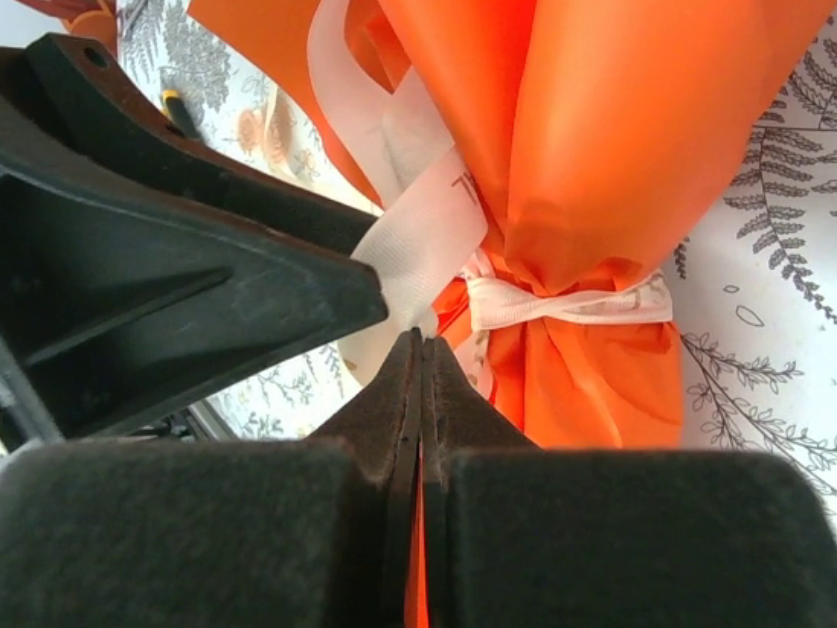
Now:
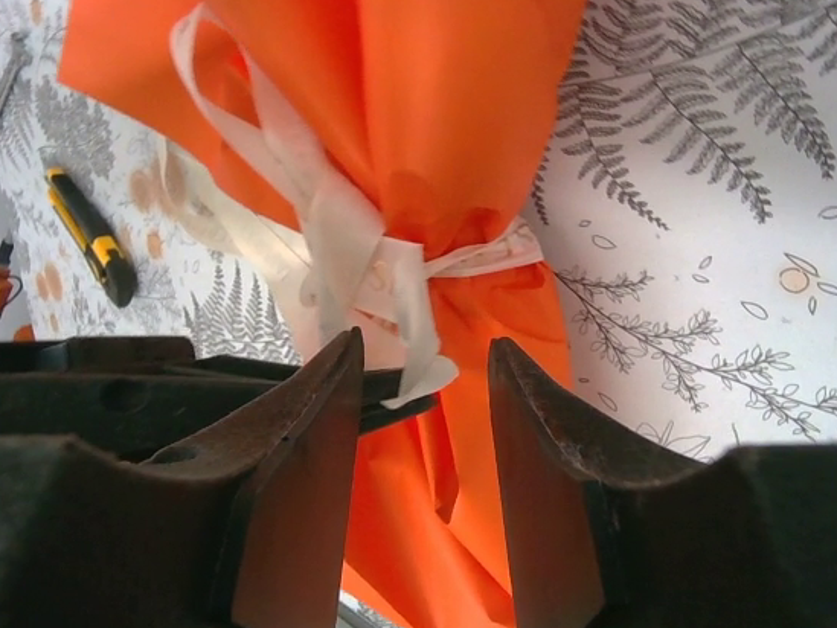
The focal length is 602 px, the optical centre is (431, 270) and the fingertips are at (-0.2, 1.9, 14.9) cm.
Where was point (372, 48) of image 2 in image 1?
[542, 51]
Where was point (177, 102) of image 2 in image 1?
[302, 56]
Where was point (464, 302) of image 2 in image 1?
[571, 350]
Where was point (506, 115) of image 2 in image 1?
[686, 158]
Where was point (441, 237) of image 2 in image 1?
[565, 276]
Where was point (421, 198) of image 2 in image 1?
[554, 233]
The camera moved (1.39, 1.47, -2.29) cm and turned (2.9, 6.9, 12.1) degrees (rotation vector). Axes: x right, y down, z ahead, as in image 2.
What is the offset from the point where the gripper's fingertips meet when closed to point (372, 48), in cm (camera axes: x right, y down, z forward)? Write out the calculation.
Match in image 1: (542, 51)
Lens distortion: small
Without the rotation = (542, 51) rotated by (-2.9, -6.9, -12.1) degrees = (424, 76)
Parallax in x = 424 - 372 = 52 px
Pixels from centre = 424 - 431 = -7 px
Depth = (focal length * move right - pixels from centre * move ahead) / parallax = (602 * 1.39 - (-7) * (-2.29)) / 52 = (836.78 - 16.03) / 52 = 820.75 / 52 = 15.8 cm
Right of the camera = (x - centre x) * depth / focal length = (372 - 431) * 15.8 / 602 = -1.5 cm
Down from the camera = (y - centre y) * depth / focal length = (48 - 270) * 15.8 / 602 = -5.8 cm
Offset = (right, down, depth) - fingertips = (-1.5, -5.8, 15.8) - (-0.2, 1.9, 14.9) = (-1.3, -7.7, 0.9) cm
Between the fingers? no
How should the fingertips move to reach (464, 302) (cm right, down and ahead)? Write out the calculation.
Match in image 1: (571, 350)
Lens distortion: small
Without the rotation = (571, 350) rotated by (-2.9, -6.9, -12.1) degrees = (514, 356)
Parallax in y = 356 - 302 = 54 px
Pixels from centre = 356 - 270 = 86 px
Depth = (focal length * move down - pixels from centre * move ahead) / parallax = (602 * 1.47 - 86 * (-2.29)) / 54 = (884.94 - (-196.94)) / 54 = 1081.88 / 54 = 20.0 cm
Right of the camera = (x - centre x) * depth / focal length = (464 - 431) * 20.0 / 602 = 1.1 cm
Down from the camera = (y - centre y) * depth / focal length = (302 - 270) * 20.0 / 602 = 1.1 cm
Offset = (right, down, depth) - fingertips = (1.1, 1.1, 20.0) - (-0.2, 1.9, 14.9) = (1.3, -0.8, 5.1) cm
Between the fingers? no
